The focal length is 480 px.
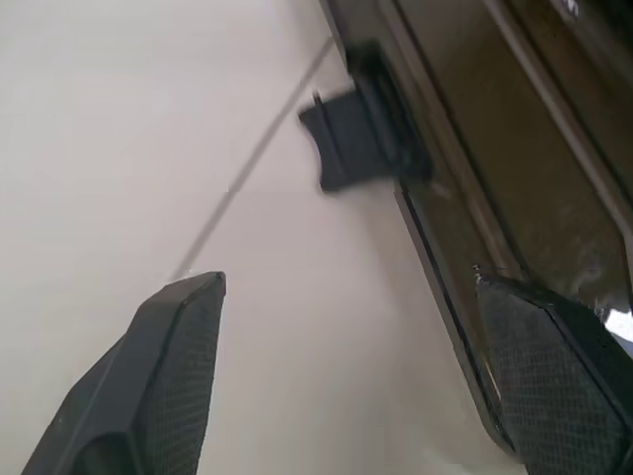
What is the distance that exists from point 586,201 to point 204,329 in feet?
0.295

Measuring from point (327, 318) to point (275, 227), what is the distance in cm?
3.4

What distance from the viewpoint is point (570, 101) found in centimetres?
11.4

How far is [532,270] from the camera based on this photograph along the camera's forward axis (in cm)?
11.5

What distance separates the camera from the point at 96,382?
6.3cm

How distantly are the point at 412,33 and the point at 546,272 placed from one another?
0.297 ft

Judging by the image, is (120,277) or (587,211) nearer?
(587,211)

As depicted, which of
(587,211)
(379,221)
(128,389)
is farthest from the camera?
(379,221)

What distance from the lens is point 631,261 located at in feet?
0.340

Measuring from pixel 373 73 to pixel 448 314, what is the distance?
8.3 cm

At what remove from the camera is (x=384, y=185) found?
148 millimetres

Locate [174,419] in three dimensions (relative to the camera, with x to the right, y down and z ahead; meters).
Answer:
(-0.020, 0.026, 0.067)

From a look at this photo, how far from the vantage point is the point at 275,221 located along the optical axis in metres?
0.148

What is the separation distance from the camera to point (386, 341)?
0.127 metres

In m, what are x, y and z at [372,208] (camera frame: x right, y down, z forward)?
(0.017, -0.009, 0.145)

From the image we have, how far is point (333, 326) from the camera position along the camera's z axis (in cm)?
13.0

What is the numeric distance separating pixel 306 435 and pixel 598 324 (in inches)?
2.83

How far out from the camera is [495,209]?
125 mm

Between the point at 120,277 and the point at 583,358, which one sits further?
the point at 120,277

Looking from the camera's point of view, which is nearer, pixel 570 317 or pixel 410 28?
pixel 570 317

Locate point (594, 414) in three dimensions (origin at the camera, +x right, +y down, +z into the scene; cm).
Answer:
(3.6, 2.3, 6.2)

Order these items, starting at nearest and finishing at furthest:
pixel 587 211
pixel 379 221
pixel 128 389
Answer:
pixel 128 389
pixel 587 211
pixel 379 221

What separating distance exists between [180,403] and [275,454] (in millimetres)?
53
